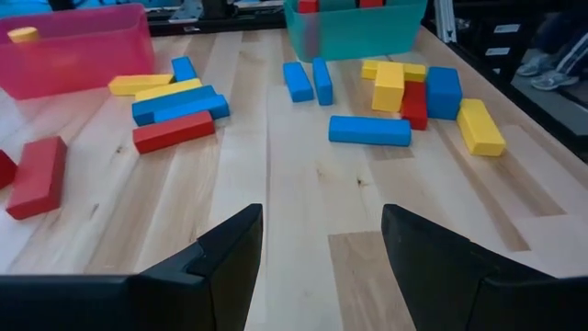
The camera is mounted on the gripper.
Tell me how far into the scene the pink tray seen at (74, 55) sits, measured from the camera. (Unit: m) A rough figure will do. Digits only.
Answer:
0.36
width check, the block seen at (369, 130) vs 0.06 m: is it wider
Reply YES or NO.
Answer:
NO
Report the depth value at the block seen at (369, 130). (Unit: m) A rough figure will do. Digits only.
Answer:
0.28
Give an estimate of the distance between the pink tray seen at (74, 55) and the block seen at (369, 130). (Unit: m) A rough figure will do. Digits only.
Answer:
0.36
Length of the block seen at (369, 130) (m)? A rough figure will do. Digits only.
Answer:
0.07
